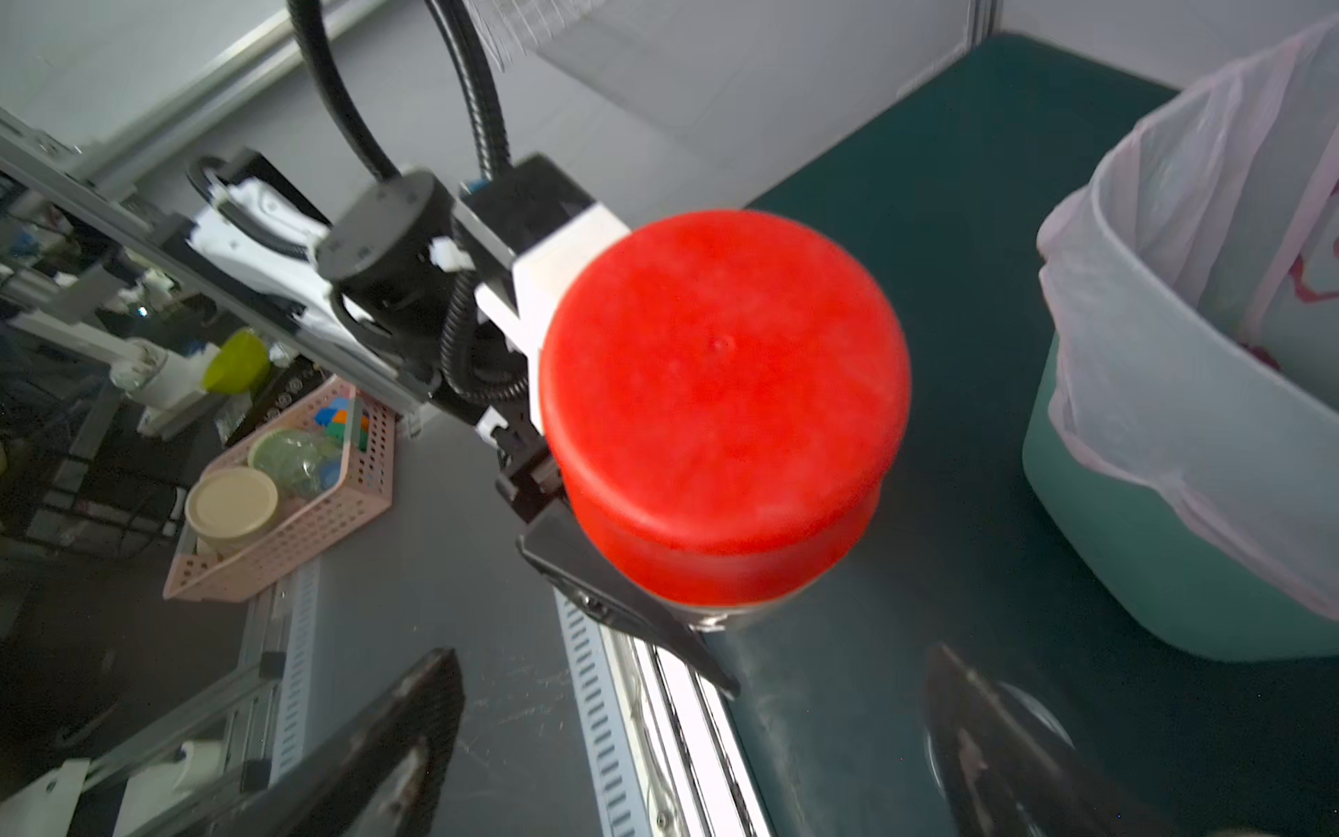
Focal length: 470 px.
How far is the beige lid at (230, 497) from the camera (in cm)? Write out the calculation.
Physical size ≈ 8.1 cm
Edge pixels: (221, 469), (242, 535)
Size in the image = √((242 - 221)² + (535 - 469)²) = 69 px
Distance = focal length · physical size / size in the image = 470 · 8.1 / 69 = 55.2 cm
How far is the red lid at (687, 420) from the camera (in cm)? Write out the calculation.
Physical size ≈ 5.8 cm
Edge pixels: (561, 468), (903, 339)
Size in the image = √((903 - 561)² + (468 - 339)²) = 366 px
Distance = focal length · physical size / size in the image = 470 · 5.8 / 366 = 7.4 cm
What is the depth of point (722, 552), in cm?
6.7
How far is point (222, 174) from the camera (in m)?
0.311
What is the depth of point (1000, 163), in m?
0.571
